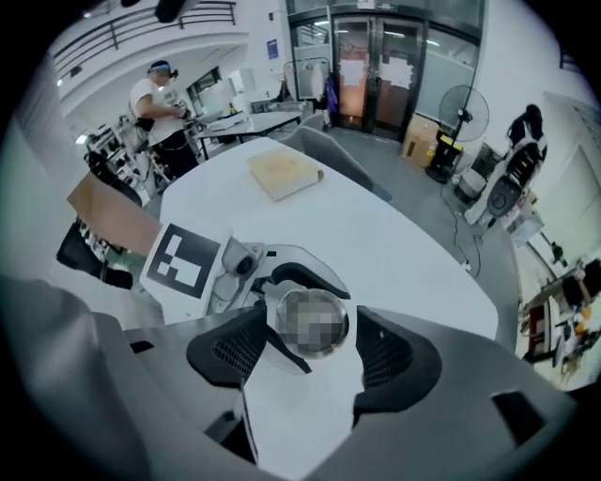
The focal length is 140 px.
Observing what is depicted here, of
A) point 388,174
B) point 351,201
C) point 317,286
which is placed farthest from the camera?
point 388,174

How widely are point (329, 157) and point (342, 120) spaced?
3398mm

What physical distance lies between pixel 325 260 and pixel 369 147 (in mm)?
2903

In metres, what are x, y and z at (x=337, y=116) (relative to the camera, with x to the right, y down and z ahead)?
(0.722, -2.907, 2.697)

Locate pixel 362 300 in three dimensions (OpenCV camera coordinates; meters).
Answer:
(0.101, 0.111, 0.235)

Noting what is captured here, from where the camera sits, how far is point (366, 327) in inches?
2.98

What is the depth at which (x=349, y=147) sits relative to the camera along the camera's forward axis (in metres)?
2.283

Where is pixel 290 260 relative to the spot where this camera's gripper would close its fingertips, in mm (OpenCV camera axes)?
(-11, -29, 44)

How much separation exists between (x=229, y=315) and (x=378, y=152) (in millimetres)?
2982

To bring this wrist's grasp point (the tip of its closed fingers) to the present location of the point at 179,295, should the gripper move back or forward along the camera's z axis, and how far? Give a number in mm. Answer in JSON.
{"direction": "back", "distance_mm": 23}

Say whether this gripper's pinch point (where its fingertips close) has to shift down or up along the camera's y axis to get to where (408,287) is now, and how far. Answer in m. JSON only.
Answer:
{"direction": "down", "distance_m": 0.045}

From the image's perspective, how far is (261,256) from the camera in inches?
5.51

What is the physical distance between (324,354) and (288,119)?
1.464m

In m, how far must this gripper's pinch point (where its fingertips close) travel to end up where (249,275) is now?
0.055

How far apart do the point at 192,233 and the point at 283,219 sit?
0.248 metres

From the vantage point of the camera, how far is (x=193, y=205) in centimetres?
39.5

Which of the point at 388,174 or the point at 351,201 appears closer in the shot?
the point at 351,201

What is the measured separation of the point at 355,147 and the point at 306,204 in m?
2.680

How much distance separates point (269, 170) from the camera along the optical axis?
1.267ft

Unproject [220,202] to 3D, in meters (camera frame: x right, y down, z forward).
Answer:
(-0.268, -0.112, 0.391)

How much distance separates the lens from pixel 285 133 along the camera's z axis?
217.1 centimetres

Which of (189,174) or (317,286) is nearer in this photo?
(317,286)

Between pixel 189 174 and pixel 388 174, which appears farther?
pixel 388 174

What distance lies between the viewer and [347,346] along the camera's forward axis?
194 mm

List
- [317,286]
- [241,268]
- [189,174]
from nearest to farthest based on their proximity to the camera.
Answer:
1. [241,268]
2. [317,286]
3. [189,174]

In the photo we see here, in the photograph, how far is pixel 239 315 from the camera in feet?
0.234

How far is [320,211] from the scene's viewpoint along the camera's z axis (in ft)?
1.150
